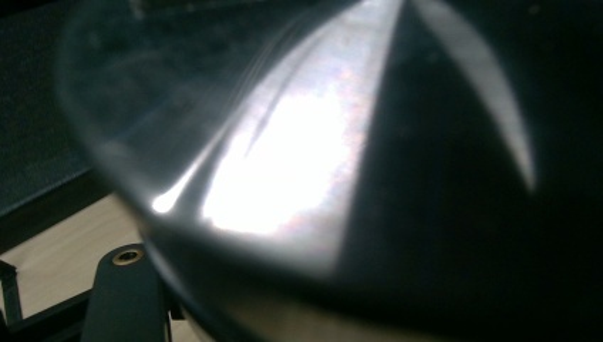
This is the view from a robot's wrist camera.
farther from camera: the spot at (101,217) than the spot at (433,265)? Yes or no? yes
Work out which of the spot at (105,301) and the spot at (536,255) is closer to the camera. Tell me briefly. Going with the spot at (105,301).
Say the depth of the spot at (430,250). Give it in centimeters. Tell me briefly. Roughly 12.7 centimetres.
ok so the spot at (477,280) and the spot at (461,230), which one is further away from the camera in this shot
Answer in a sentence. The spot at (461,230) is the farther one.
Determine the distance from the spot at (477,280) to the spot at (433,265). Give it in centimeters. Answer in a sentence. The distance is about 1.5 centimetres.
